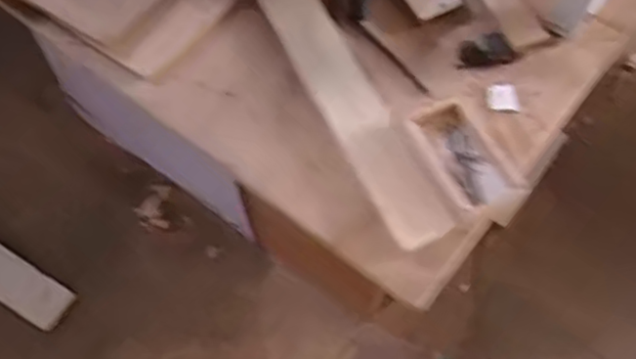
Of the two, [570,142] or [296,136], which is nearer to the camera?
[296,136]

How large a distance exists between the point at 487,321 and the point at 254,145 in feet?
2.688

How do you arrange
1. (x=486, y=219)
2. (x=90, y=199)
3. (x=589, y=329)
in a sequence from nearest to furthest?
(x=486, y=219), (x=589, y=329), (x=90, y=199)

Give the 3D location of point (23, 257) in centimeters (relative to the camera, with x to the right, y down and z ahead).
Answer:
(-63.8, 17.1, 145.5)

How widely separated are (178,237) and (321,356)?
16.53 inches

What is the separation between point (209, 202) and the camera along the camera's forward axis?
4.998ft

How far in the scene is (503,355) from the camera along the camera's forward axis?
4.437 ft

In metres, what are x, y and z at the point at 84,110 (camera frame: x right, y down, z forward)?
(-0.545, -0.161, 1.587)

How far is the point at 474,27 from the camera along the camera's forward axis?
85.4cm

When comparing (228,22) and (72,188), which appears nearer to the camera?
(228,22)

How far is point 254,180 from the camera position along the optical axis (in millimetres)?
774

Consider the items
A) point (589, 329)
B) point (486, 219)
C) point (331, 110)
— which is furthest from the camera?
point (589, 329)

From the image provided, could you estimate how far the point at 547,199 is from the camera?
1490 millimetres

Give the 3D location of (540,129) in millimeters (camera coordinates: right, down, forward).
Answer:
(269, -60, 801)

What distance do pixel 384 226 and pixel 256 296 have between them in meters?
0.797

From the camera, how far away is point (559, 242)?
145.7 cm

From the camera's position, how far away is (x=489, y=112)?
81.0 centimetres

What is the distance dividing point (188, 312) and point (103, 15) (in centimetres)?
77.9

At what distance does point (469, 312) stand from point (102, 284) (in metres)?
0.801

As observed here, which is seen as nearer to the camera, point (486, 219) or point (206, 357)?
point (486, 219)

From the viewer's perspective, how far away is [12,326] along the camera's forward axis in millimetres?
1404

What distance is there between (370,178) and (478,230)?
13.3cm

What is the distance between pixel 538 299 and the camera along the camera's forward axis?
1404 millimetres
